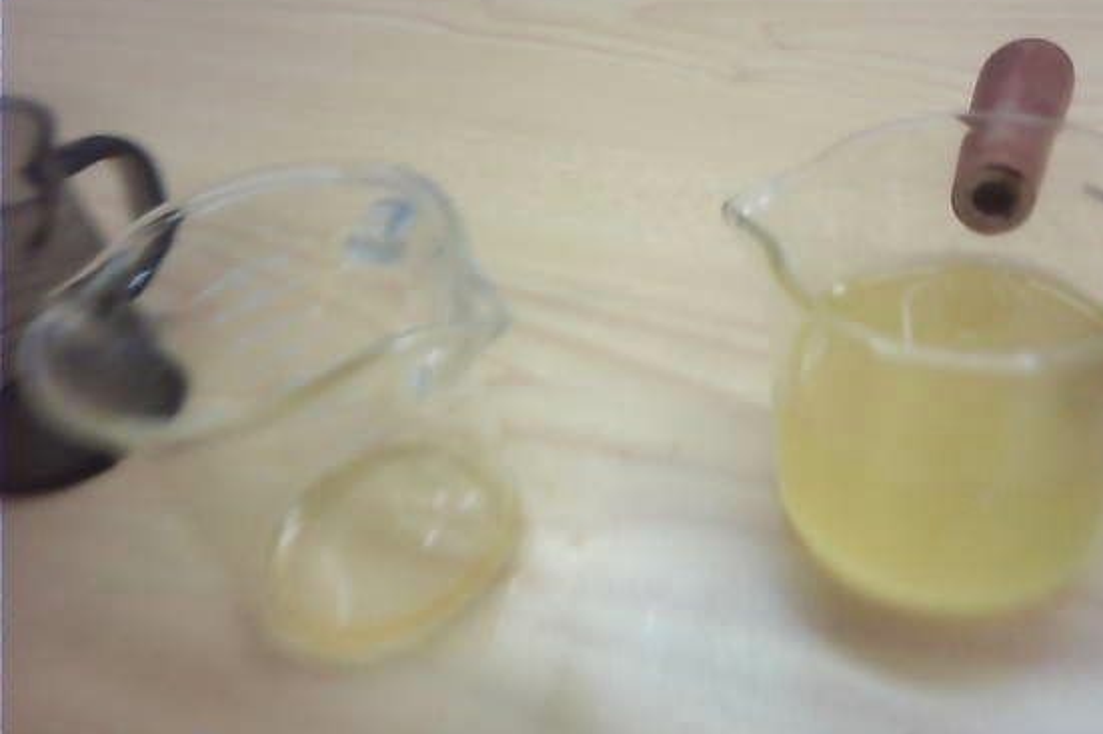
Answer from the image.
the brown stubby handle at (1011, 135) physical width = 1.8 centimeters
the brown stubby handle at (1011, 135) depth = 16.2 centimeters
